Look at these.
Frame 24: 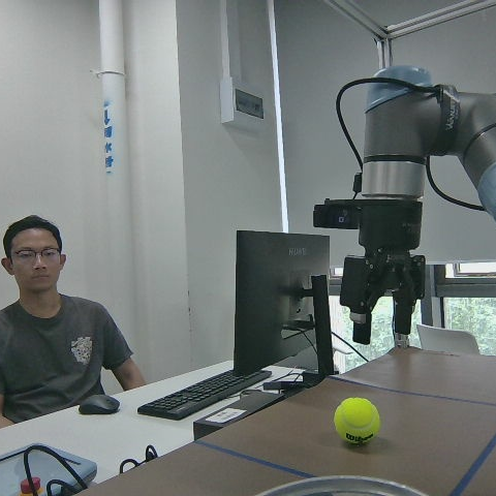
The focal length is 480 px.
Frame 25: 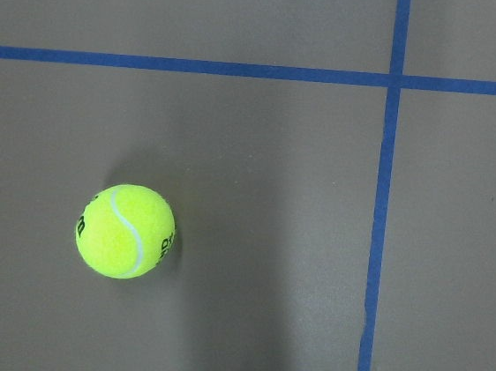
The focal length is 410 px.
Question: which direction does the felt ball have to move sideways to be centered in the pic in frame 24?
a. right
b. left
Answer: b

